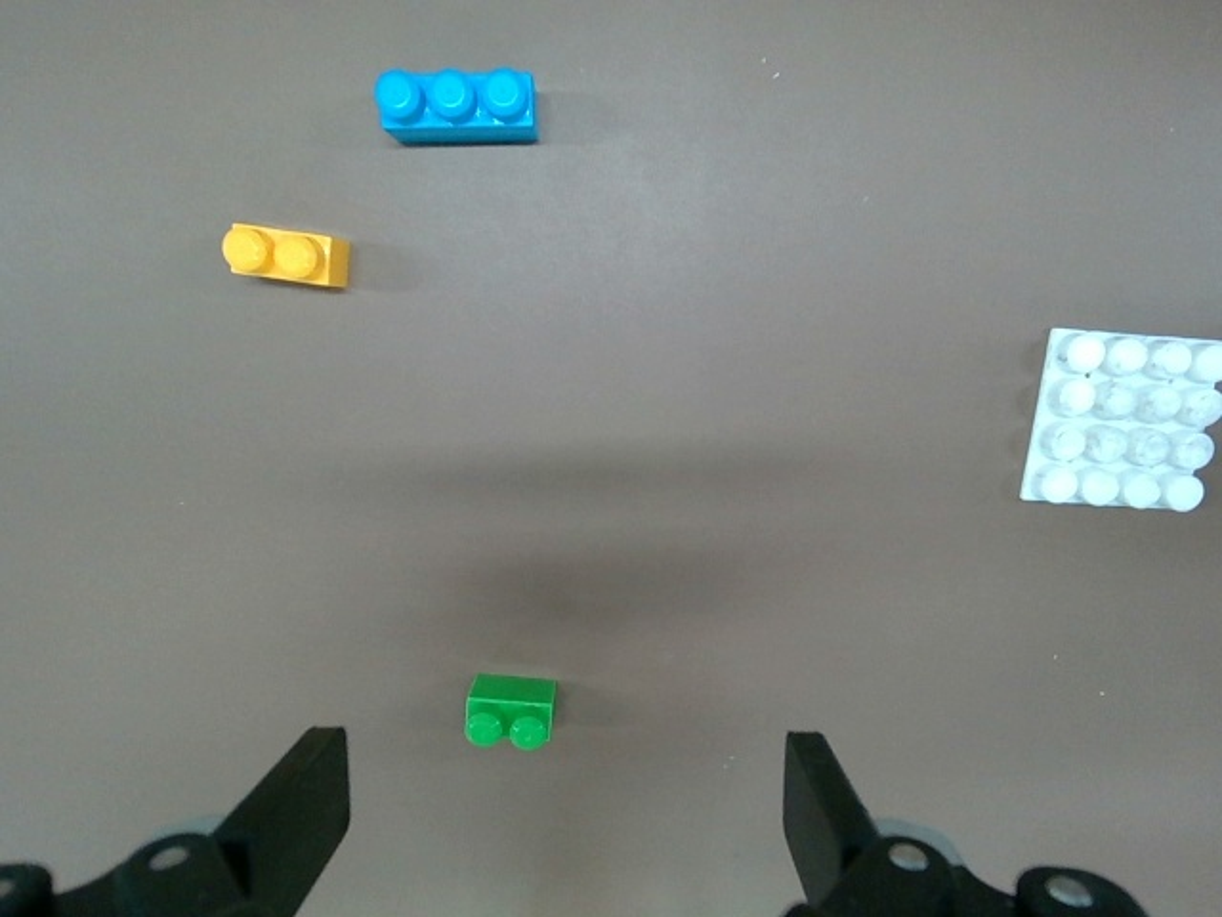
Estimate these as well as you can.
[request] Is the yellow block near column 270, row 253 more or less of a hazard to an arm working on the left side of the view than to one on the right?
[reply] More.
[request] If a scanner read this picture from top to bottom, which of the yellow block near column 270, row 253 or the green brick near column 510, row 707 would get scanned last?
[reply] The green brick.
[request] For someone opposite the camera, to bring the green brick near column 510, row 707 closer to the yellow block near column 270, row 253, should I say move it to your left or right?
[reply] Right.
